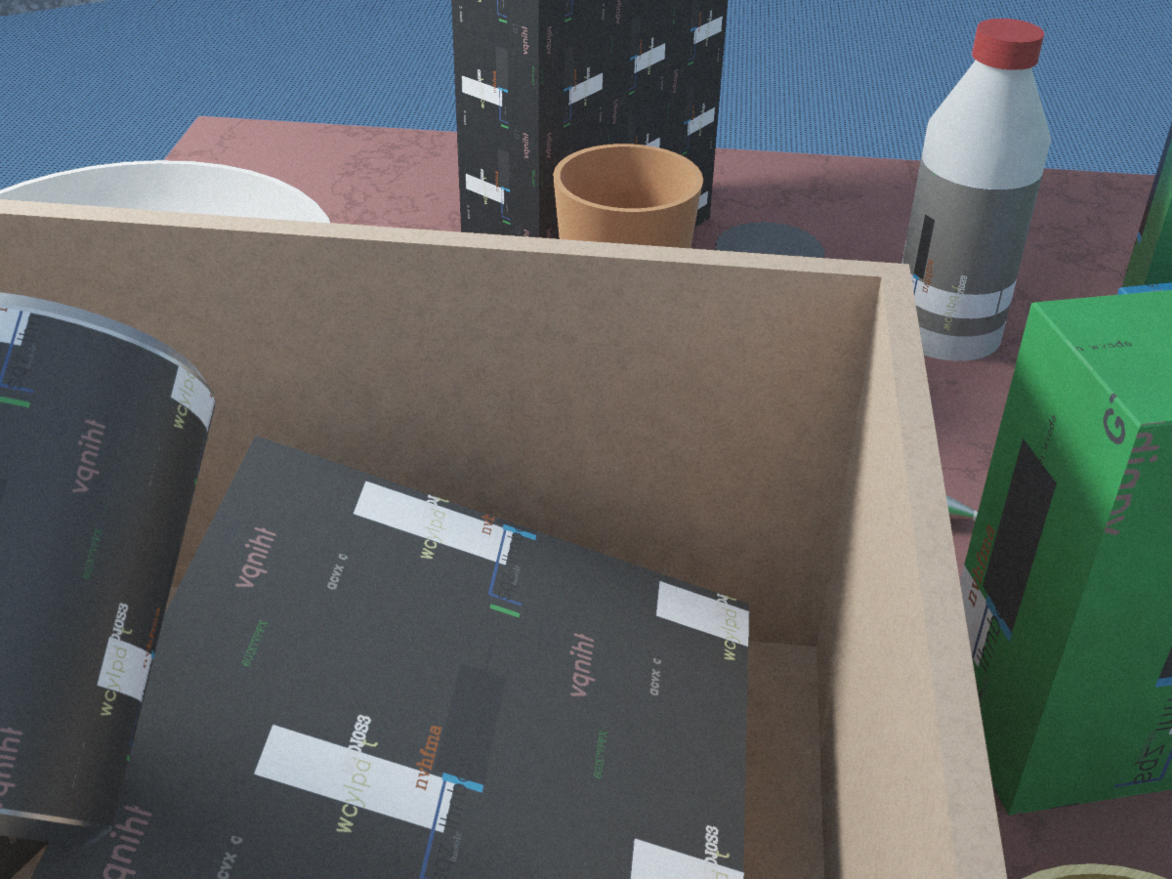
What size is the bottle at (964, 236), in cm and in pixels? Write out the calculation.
Physical span ≈ 16.9 cm
Opposite edges: (936, 358), (1015, 19)
Apparent span = √((1015 - 936)² + (358 - 19)²) = 348 px
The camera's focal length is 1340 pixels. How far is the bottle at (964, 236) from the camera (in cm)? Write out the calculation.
Distance = focal length · physical span / apparent span = 1340 · 16.9 / 348 = 65.1 cm
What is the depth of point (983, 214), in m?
0.64
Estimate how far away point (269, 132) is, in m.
0.89
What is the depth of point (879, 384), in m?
0.41
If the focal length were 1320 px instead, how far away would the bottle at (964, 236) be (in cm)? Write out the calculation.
Distance = focal length · physical span / apparent span = 1320 · 16.9 / 348 = 64.1 cm
